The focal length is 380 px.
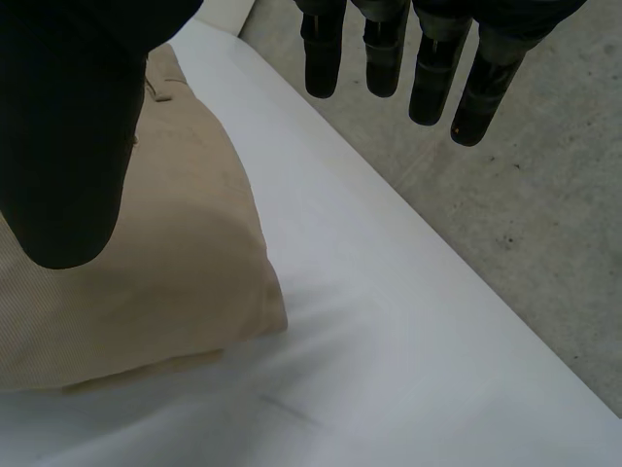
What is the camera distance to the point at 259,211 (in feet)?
1.27

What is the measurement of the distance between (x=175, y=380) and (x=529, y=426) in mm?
360

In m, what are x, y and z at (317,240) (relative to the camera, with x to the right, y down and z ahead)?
(0.010, 0.011, 0.411)

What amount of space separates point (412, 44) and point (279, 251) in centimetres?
53.6

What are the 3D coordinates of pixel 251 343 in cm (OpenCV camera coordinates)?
(-3.9, 7.8, 26.2)

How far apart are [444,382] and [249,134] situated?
14.86 inches

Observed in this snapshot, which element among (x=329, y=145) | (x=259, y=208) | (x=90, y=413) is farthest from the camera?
(x=329, y=145)

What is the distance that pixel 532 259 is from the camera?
1.960 ft

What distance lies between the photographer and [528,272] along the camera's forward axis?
601 millimetres

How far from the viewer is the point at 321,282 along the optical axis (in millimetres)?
360

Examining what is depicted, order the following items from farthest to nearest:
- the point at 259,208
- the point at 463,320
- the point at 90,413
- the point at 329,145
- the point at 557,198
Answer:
the point at 329,145 → the point at 557,198 → the point at 463,320 → the point at 259,208 → the point at 90,413

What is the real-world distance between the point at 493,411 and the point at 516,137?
425 millimetres

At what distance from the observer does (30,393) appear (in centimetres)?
17.2

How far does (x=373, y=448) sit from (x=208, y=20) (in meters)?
0.91

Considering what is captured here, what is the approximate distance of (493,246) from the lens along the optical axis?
0.63 metres

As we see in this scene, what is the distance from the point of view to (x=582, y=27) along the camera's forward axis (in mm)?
539

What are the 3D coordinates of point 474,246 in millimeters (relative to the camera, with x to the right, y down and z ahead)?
(284, 28, 649)

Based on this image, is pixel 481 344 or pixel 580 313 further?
pixel 580 313

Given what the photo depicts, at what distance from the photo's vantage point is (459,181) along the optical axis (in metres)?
0.66

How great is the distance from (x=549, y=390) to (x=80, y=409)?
0.52 m

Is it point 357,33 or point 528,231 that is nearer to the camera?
point 528,231

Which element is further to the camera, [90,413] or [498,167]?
[498,167]

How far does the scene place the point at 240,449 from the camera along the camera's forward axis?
205 mm
